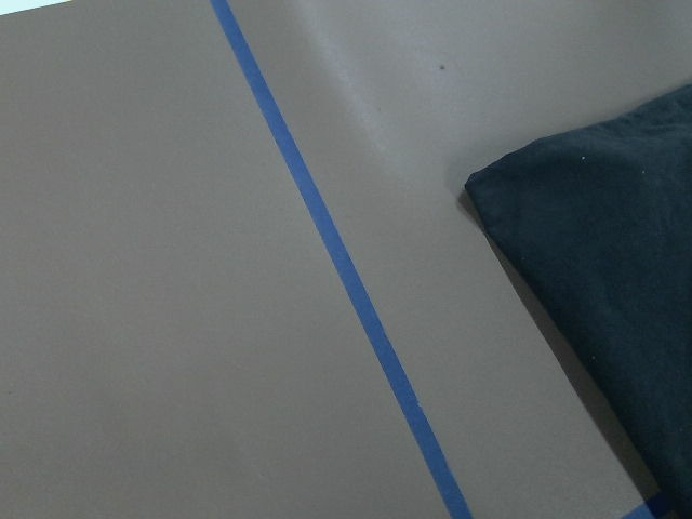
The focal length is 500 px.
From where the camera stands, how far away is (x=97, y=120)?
28.2cm

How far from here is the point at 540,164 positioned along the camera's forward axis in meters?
0.303

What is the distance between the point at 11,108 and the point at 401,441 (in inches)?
10.86

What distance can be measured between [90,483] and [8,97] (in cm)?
21.1

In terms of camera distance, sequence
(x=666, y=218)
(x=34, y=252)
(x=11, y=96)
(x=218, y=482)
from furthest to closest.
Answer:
(x=666, y=218) → (x=11, y=96) → (x=34, y=252) → (x=218, y=482)

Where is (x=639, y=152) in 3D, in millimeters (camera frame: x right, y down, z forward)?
(185, -69, 318)

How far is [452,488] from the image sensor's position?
0.248 meters

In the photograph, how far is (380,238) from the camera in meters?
0.286

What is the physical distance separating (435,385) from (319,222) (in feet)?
0.356

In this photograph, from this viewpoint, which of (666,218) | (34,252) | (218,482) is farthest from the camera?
(666,218)

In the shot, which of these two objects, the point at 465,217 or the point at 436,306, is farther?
the point at 465,217

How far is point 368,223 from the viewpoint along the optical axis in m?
0.288

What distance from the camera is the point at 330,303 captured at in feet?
0.882

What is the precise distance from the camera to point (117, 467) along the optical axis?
0.749 feet

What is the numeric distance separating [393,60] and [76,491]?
0.298 meters

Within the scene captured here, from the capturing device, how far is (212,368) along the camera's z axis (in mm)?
249

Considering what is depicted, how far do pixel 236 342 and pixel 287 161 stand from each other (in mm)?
108

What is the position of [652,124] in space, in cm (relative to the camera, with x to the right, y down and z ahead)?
(20.7, -9.3, 33.9)

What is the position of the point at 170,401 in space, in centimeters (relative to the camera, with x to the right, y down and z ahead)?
(-8.4, 6.7, 24.1)

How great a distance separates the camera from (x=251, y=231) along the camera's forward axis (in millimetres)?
275

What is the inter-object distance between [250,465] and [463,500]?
105 millimetres

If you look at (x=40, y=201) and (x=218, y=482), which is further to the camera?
(x=40, y=201)
